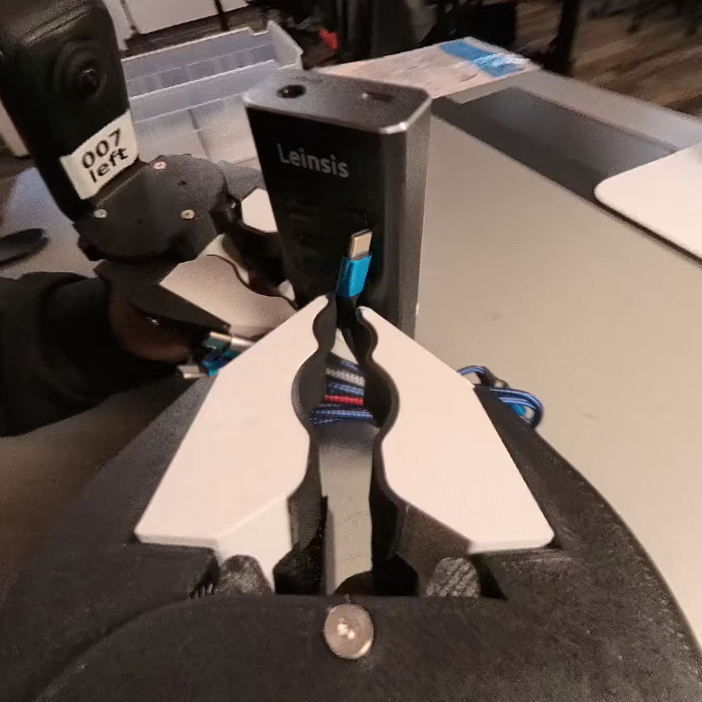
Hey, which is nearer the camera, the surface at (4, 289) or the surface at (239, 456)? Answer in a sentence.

It's the surface at (239, 456).

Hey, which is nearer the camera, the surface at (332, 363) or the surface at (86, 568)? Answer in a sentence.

It's the surface at (86, 568).

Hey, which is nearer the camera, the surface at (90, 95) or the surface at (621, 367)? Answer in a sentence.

It's the surface at (90, 95).

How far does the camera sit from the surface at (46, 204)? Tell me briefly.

Depth: 54.7 cm.

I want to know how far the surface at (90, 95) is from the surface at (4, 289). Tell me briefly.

Just about 18.8 cm.

